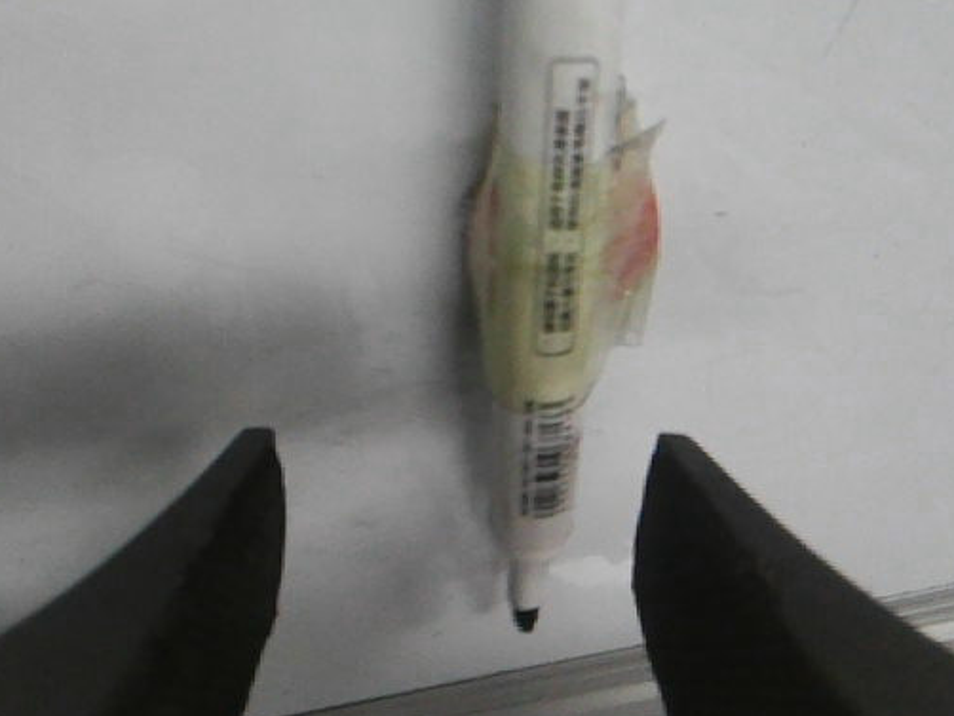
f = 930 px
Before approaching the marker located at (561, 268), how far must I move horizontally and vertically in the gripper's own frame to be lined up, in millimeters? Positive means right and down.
(14, -21)
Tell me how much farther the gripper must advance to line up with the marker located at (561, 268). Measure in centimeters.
2.3
